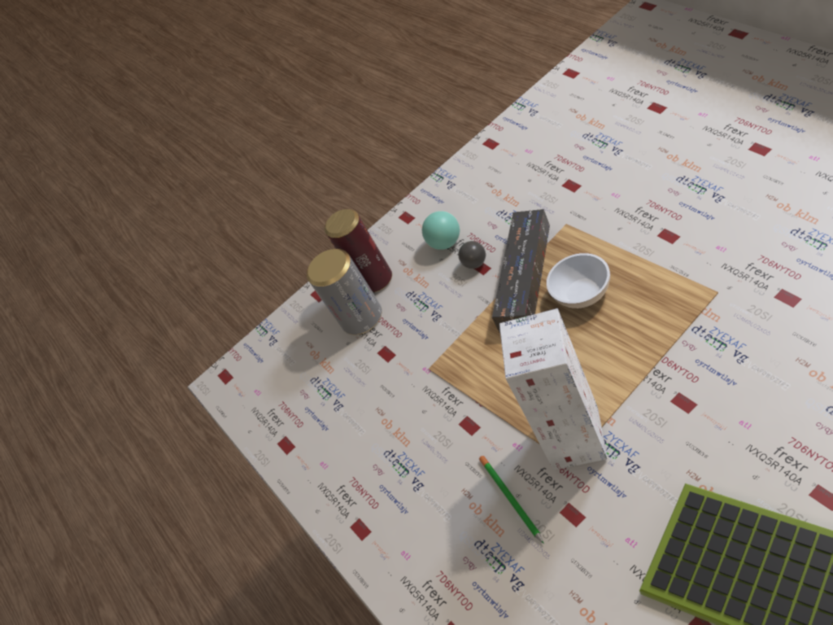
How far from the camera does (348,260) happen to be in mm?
1246

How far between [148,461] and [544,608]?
1.57 m

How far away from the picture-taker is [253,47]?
11.249 ft

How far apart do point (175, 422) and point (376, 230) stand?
115.7 cm

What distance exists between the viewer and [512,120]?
1490mm

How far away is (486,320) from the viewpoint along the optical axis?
1.25 meters

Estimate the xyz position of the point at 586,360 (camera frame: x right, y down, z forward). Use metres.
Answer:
(0.214, 0.060, 1.147)

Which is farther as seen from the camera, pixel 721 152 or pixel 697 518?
pixel 721 152

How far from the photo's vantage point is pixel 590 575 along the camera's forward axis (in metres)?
0.98

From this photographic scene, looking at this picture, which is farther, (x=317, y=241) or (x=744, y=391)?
(x=317, y=241)

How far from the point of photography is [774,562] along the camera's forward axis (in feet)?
2.96

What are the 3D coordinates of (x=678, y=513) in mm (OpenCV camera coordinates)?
(279, 214, 972)

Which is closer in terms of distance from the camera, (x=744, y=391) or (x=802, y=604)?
(x=802, y=604)

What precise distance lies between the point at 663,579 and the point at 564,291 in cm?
42.0

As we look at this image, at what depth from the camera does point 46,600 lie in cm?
216.2

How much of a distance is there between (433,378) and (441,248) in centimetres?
22.1

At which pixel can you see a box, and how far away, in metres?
[521,266], 1.233 metres

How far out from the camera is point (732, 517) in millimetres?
945

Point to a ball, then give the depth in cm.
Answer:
(440,230), 132.3 cm
